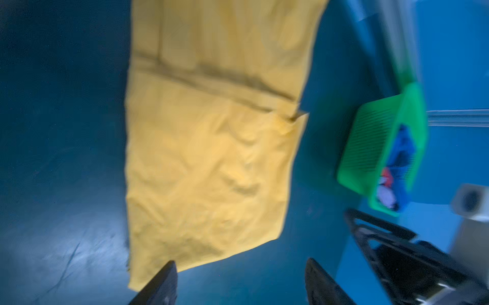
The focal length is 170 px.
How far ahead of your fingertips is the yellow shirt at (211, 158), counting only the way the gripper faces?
Still 0.118 m.
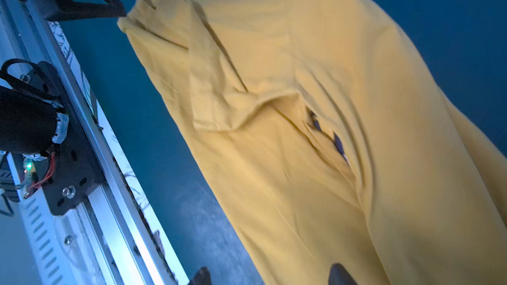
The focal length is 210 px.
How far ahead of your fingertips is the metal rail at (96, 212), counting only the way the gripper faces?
Still 0.127 m.
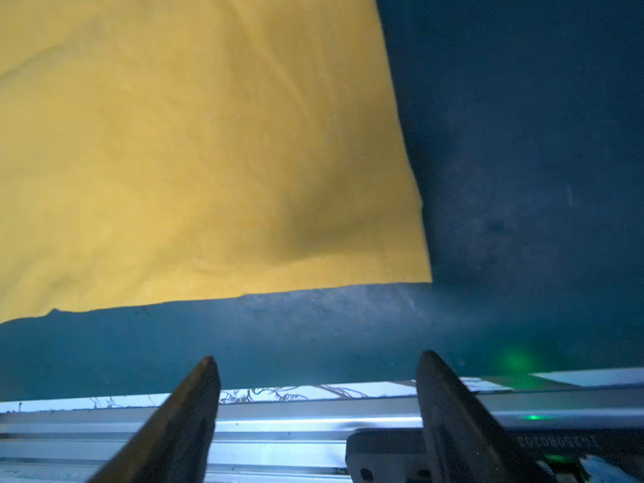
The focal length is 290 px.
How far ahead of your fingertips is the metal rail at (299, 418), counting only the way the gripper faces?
Still 0.034 m.
